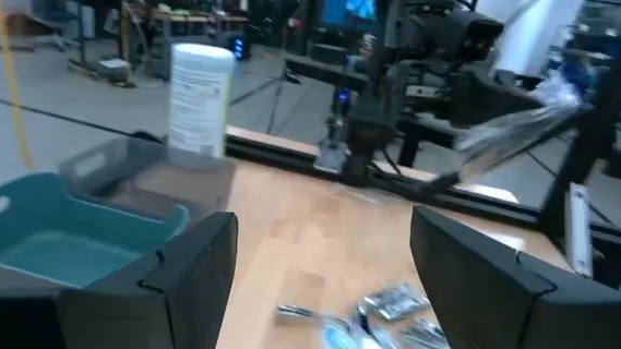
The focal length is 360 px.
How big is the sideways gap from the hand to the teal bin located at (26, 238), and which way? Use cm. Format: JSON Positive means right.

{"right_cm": -31.0}

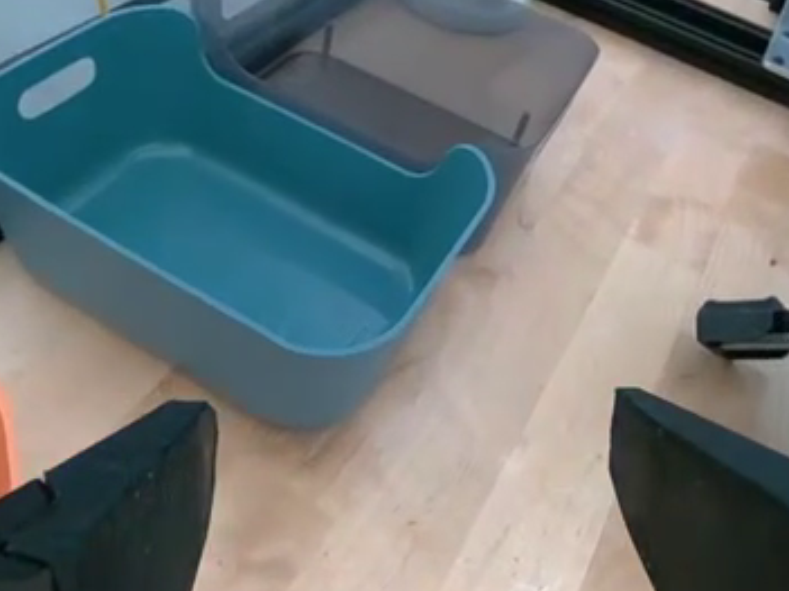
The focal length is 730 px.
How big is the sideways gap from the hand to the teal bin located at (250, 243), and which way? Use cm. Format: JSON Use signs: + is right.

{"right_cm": -5.8}

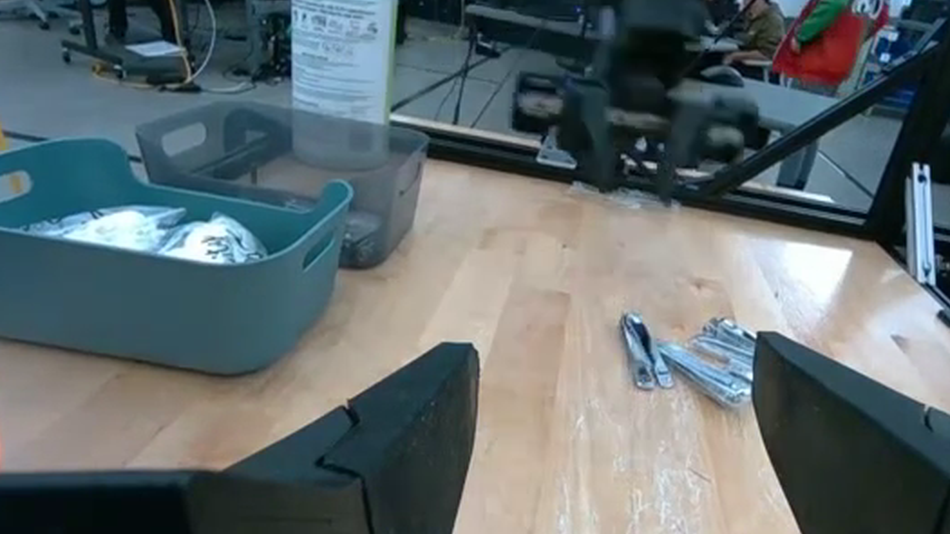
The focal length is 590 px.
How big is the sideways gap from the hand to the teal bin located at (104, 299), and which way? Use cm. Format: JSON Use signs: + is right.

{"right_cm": -24.2}

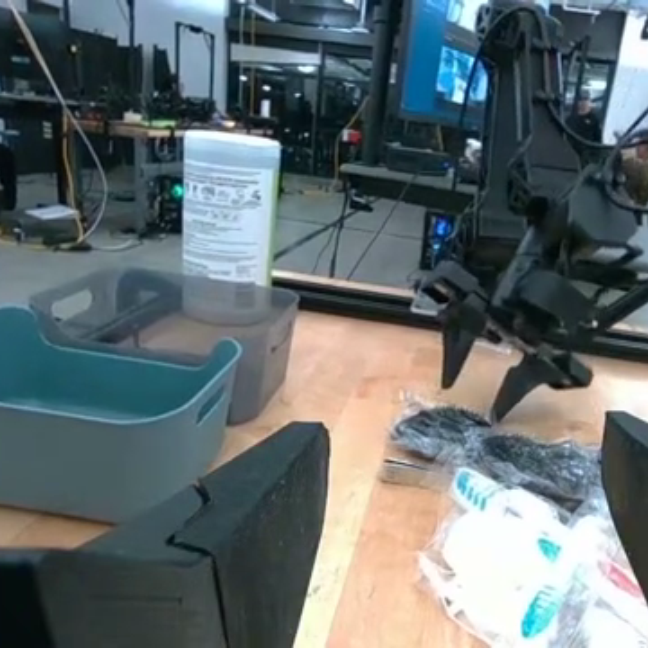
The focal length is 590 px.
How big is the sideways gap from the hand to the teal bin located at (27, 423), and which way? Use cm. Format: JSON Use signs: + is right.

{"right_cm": -21.4}

